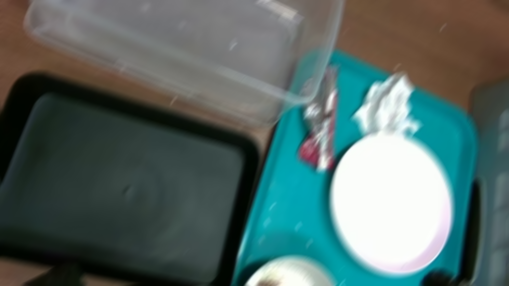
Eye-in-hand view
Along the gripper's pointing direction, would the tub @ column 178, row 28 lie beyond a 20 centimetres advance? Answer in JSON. {"estimate": true}
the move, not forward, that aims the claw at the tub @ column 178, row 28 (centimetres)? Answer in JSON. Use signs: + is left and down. {"left_cm": 9.6, "down_cm": -2.4}
